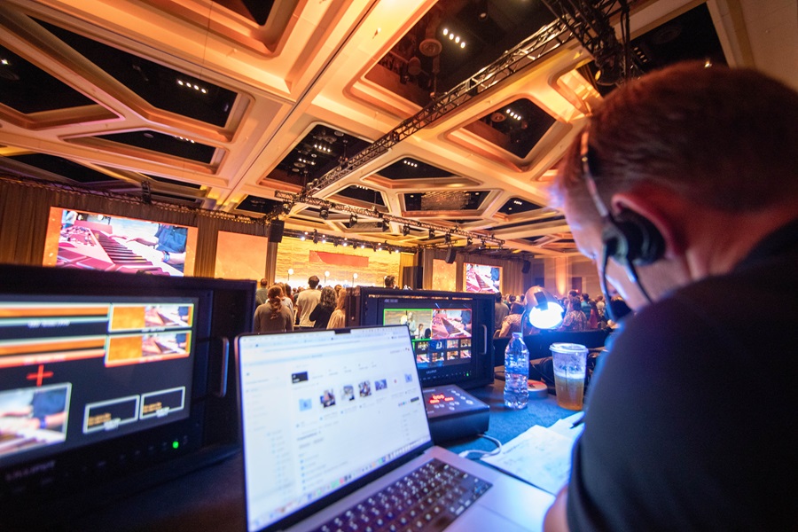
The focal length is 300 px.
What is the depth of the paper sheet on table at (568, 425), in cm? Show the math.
Edges: (549, 427), (583, 426)
True size ≈ 11.8 cm
Size in pixels = √((583 − 549)² + (427 − 426)²) = 34 px
Depth = focal length × true size ÷ size in pixels = 300 × 11.8 ÷ 34 = 104.1 cm
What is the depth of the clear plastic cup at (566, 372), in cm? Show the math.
Edges: (570, 343), (563, 408)
True size ≈ 28.0 cm
Size in pixels = √((570 − 563)² + (408 − 343)²) = 65 px
Depth = focal length × true size ÷ size in pixels = 300 × 28.0 ÷ 65 = 129.2 cm
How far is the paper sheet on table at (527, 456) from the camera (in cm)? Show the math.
Edges: (482, 457), (558, 492)
True size ≈ 23.5 cm
Size in pixels = √((558 − 482)² + (492 − 457)²) = 84 px
Depth = focal length × true size ÷ size in pixels = 300 × 23.5 ÷ 84 = 83.9 cm
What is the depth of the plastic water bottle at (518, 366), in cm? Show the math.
Edges: (518, 332), (515, 409)
True size ≈ 36.2 cm
Size in pixels = √((518 − 515)² + (409 − 332)²) = 77 px
Depth = focal length × true size ÷ size in pixels = 300 × 36.2 ÷ 77 = 141.0 cm
